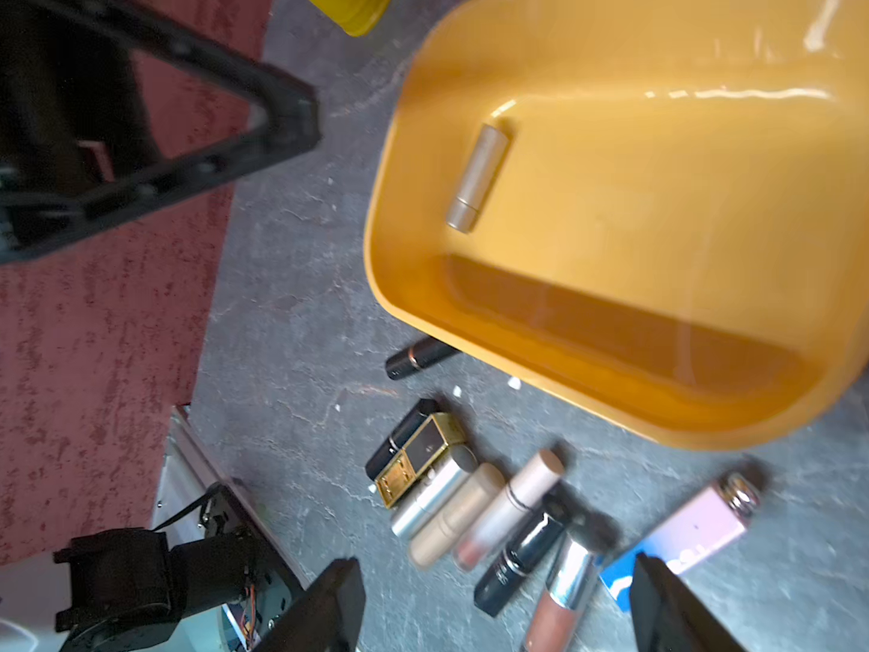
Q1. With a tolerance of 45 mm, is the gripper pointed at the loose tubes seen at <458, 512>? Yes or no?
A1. no

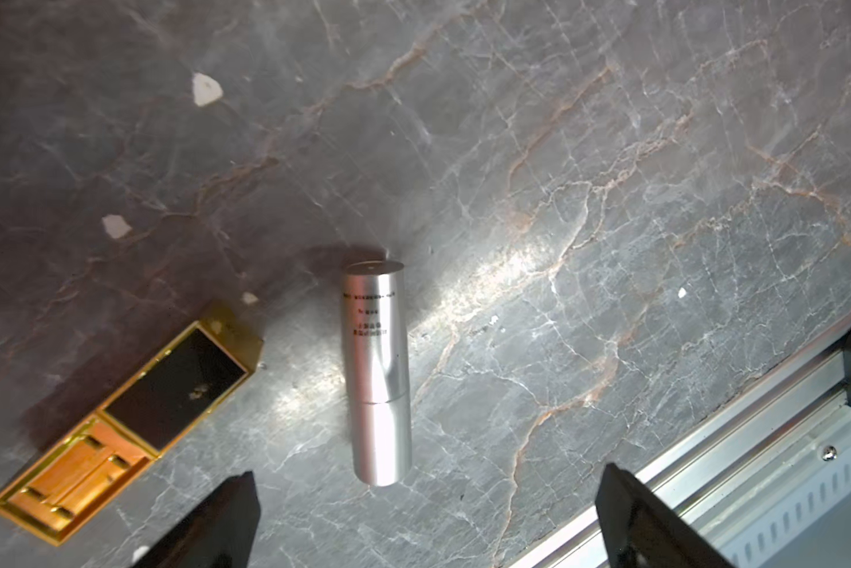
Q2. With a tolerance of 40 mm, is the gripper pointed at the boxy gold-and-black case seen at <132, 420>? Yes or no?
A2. no

